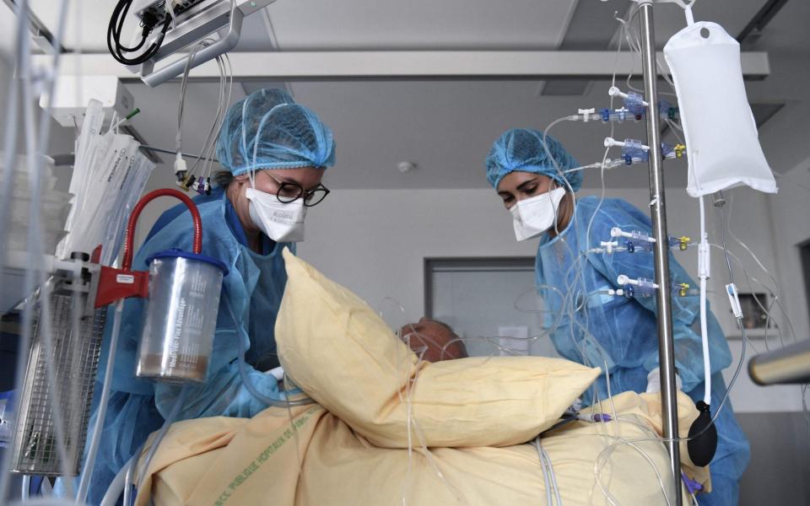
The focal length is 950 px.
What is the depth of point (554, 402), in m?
1.508
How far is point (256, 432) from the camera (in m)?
1.552
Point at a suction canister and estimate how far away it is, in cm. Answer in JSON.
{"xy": [170, 300], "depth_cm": 153.5}
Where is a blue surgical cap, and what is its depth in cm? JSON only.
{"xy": [273, 135], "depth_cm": 221.8}
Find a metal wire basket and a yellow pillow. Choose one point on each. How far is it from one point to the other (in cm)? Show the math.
Metal wire basket: at (61, 390), depth: about 142.5 cm
Yellow pillow: at (407, 384), depth: about 155.3 cm
Offset across the image: about 51.7 cm
Depth offset = 155.3 - 142.5 = 12.8 cm
Distance = sqrt(offset across the image^2 + depth offset^2) = sqrt(51.7^2 + 12.8^2) = 53.3 cm
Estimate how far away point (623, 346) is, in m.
2.252
